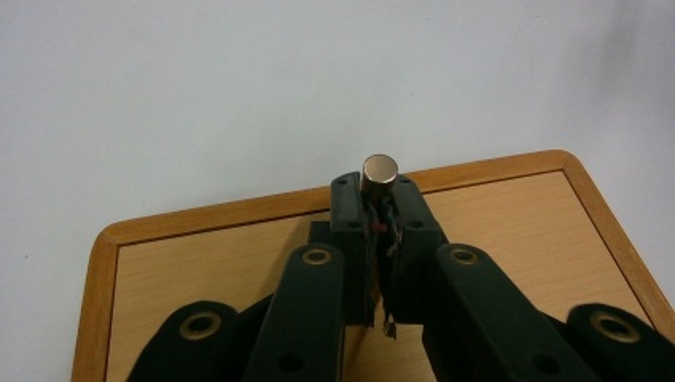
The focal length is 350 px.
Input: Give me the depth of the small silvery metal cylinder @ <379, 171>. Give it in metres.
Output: 0.090m, roughly.
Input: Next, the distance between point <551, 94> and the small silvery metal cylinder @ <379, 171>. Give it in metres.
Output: Approximately 0.135m.
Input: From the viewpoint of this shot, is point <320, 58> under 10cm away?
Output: Nope.
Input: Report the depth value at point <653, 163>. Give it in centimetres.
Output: Roughly 15.3cm.
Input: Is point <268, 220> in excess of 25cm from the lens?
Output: Nope.
